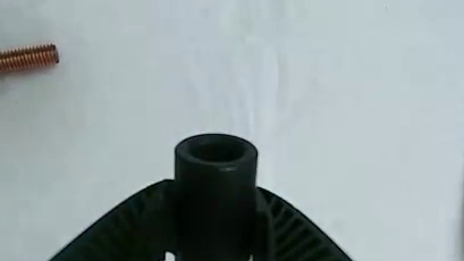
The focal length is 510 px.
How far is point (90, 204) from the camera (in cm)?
22.6
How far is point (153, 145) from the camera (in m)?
0.229
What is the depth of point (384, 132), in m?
0.240
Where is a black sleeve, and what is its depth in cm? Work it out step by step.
Pixel: (214, 168)
Endpoints: (177, 218), (256, 218)
Size in the image = 256 - 177 = 79 px
True size ≈ 1.9 cm
Depth = focal length * true size / size in the image = 510 * 1.9 / 79 = 12.3 cm
